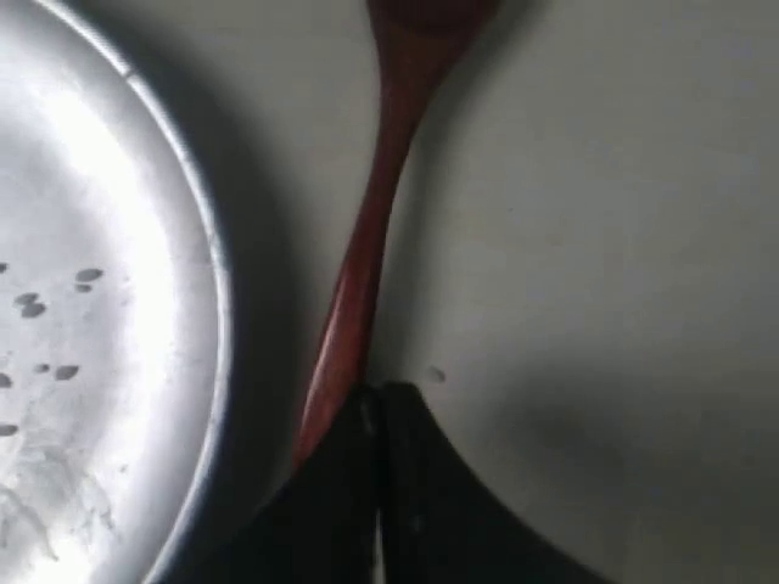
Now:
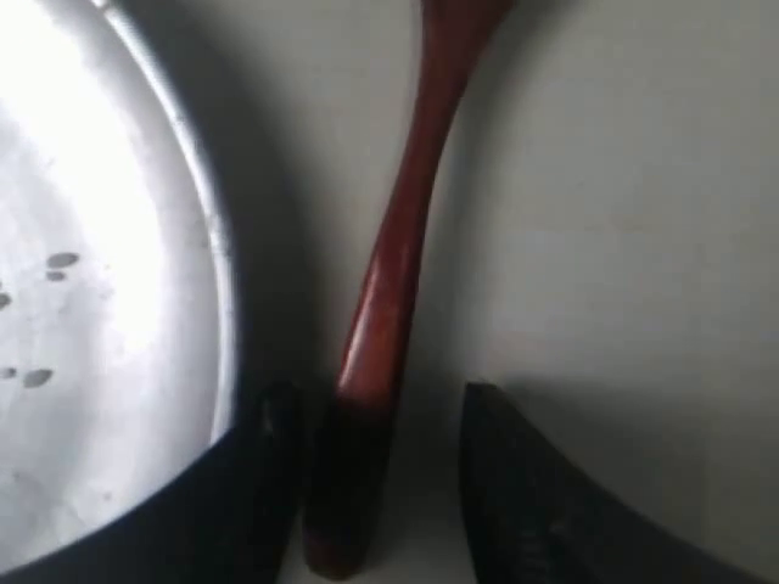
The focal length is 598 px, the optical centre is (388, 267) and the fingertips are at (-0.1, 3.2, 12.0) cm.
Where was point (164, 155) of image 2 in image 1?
[173, 187]
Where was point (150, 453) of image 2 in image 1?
[158, 432]
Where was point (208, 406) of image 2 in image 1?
[208, 390]
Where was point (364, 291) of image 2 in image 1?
[334, 300]
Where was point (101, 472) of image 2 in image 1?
[118, 449]
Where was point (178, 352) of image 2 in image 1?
[182, 347]
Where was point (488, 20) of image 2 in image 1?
[433, 75]
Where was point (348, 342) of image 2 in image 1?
[323, 335]
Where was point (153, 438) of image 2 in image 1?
[161, 419]
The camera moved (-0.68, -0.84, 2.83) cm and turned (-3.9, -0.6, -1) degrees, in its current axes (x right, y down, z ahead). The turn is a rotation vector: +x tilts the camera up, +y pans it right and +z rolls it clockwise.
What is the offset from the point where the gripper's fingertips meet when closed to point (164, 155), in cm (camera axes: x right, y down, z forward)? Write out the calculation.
Same point in image 1: (173, 187)
Lens distortion: small
Without the rotation = (173, 187) rotated by (3.9, 0.6, 1) degrees = (179, 142)
Parallax in x = 179 - 164 = 15 px
Pixels from centre = 179 - 388 = -209 px
Depth = (focal length * move right - pixels from centre * move ahead) / parallax = (598 * (-0.68) - (-209) * 2.83) / 15 = (-406.64 - (-591.47)) / 15 = 184.83 / 15 = 12.3 cm
Right of the camera = (x - centre x) * depth / focal length = (164 - 388) * 12.3 / 598 = -4.6 cm
Down from the camera = (y - centre y) * depth / focal length = (155 - 267) * 12.3 / 598 = -2.3 cm
Offset = (right, down, depth) - fingertips = (-4.6, -2.3, 12.3) - (-0.1, 3.2, 12.0) = (-4.5, -5.5, 0.3) cm
Between the fingers? no
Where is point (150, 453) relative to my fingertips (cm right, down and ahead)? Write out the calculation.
Same point in image 1: (158, 432)
Lens distortion: small
Without the rotation = (158, 432) rotated by (3.9, 0.6, 1) degrees = (166, 385)
Parallax in y = 385 - 453 = -68 px
Pixels from centre = 385 - 267 = 118 px
Depth = (focal length * move down - pixels from centre * move ahead) / parallax = (598 * (-0.84) - 118 * 2.83) / (-68) = (-502.32 - 333.94) / (-68) = -836.26 / (-68) = 12.3 cm
Right of the camera = (x - centre x) * depth / focal length = (150 - 388) * 12.3 / 598 = -4.9 cm
Down from the camera = (y - centre y) * depth / focal length = (453 - 267) * 12.3 / 598 = 3.8 cm
Offset = (right, down, depth) - fingertips = (-4.9, 3.8, 12.3) - (-0.1, 3.2, 12.0) = (-4.8, 0.6, 0.3) cm
Between the fingers? maybe
